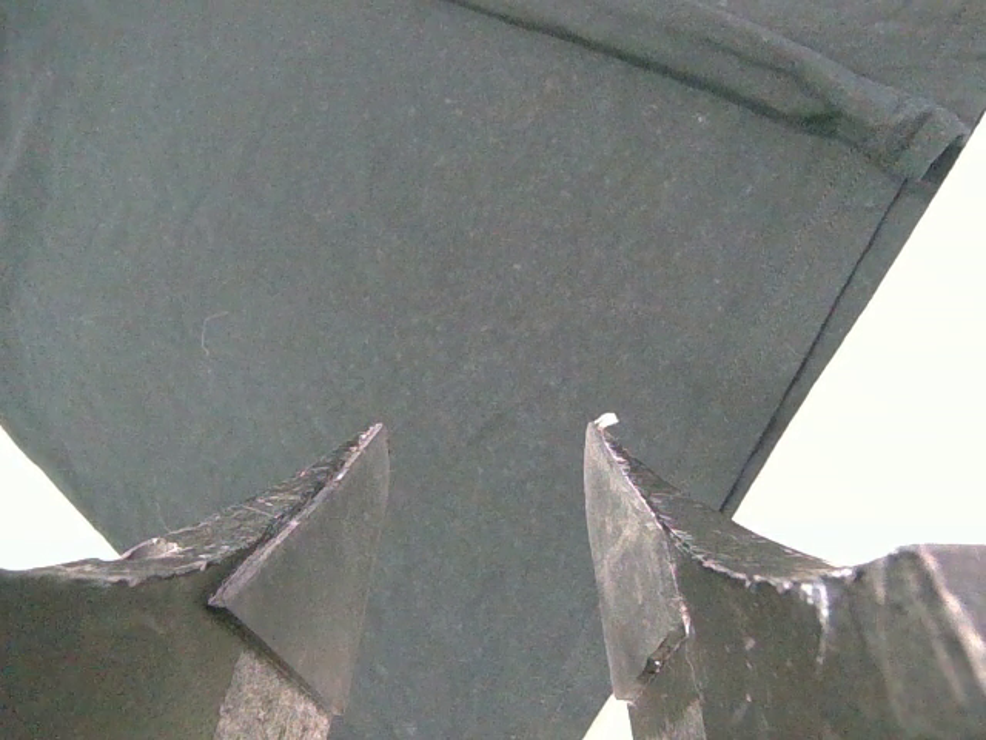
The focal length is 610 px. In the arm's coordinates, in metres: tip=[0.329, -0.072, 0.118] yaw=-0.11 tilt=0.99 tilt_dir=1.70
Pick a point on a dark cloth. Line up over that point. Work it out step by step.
Dark cloth: at (490, 224)
Where the gripper would land: (586, 429)
Gap right in the image ≈ -0.041 m
Gap up in the image ≈ 0.090 m
Image right, in the arm's axes = (cos(yaw), sin(yaw)) = (cos(-0.11), sin(-0.11)) = (0.994, -0.110)
Image up, in the arm's axes = (-sin(yaw), cos(yaw)) = (0.110, 0.994)
Move = gap right · image right + gap up · image up = -0.041 · (0.994, -0.110) + 0.090 · (0.110, 0.994) = (-0.031, 0.094) m
Target = tip + move = (0.329, -0.072) + (-0.031, 0.094) = (0.298, 0.022) m
Length of the move = √((-0.031)² + 0.094²) = 0.099 m
Lined up before moving (within 0.02 m)? 0.099 ≥ 0.02, so no
